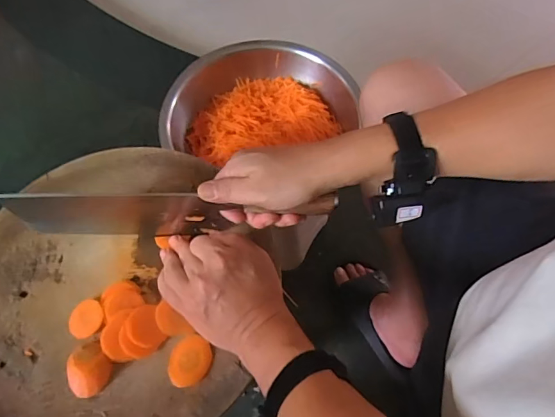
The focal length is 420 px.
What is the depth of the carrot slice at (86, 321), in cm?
43.2
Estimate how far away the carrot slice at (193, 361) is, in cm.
42.4
